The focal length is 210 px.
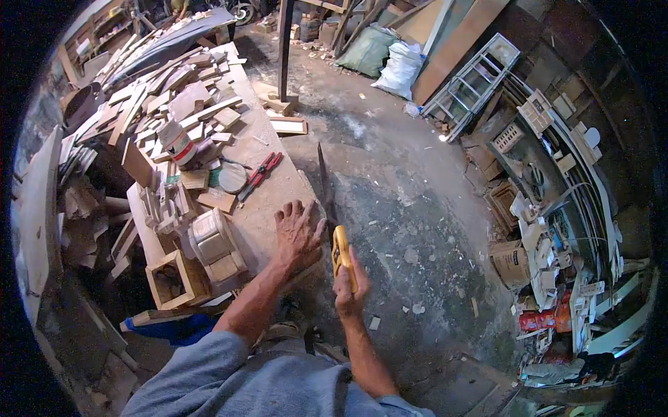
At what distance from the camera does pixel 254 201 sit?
0.53m

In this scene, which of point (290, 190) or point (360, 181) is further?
point (360, 181)

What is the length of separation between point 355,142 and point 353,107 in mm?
457

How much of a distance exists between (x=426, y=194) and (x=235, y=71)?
5.579ft

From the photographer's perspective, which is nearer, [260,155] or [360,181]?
[260,155]

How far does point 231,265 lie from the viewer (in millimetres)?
425

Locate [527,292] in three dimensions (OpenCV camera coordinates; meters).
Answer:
(1.853, 0.760, 1.379)

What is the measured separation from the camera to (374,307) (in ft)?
4.54

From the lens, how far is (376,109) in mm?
2004

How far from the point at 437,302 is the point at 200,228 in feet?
5.28

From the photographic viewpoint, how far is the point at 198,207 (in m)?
0.47

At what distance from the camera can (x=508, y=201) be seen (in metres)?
1.66

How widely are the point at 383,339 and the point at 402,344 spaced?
16.2 centimetres

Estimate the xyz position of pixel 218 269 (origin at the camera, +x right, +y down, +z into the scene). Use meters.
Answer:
(-0.272, 0.122, 0.414)

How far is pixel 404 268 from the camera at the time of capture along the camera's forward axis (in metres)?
1.52

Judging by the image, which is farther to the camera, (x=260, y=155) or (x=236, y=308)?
(x=260, y=155)

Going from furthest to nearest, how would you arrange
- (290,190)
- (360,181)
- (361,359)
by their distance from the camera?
(360,181)
(290,190)
(361,359)

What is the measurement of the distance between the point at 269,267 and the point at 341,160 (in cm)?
139.3

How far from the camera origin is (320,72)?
206.6 cm

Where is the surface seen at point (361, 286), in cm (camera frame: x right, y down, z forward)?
(4.3, 13.8, 39.9)

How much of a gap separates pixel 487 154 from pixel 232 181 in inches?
89.32

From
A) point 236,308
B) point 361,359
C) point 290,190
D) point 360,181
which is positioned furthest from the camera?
point 360,181

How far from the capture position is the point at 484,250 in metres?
1.67
